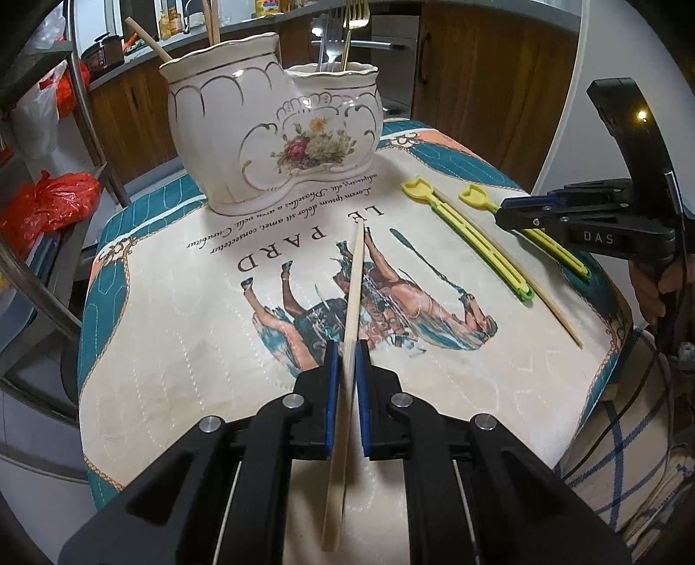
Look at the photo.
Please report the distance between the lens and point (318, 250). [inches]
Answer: Roughly 6.7 in from the viewpoint.
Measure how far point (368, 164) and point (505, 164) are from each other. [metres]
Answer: That's roughly 0.427 m.
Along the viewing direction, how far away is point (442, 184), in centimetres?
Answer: The depth is 22.2 cm.
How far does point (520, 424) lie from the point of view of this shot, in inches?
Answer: It's roughly 4.0 in from the lens.
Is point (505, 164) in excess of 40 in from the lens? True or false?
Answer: false
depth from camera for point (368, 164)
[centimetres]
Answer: It's about 22.8 cm away.
